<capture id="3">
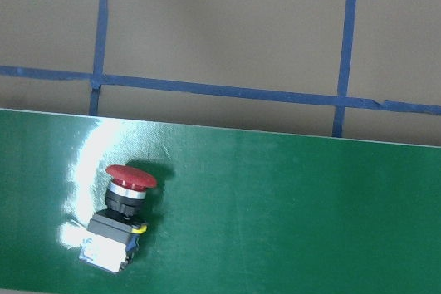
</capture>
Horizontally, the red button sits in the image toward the left.
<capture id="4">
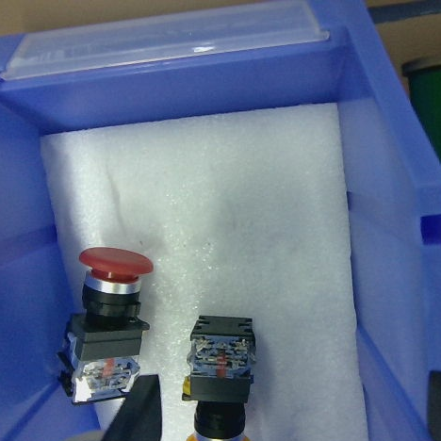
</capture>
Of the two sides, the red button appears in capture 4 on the left.
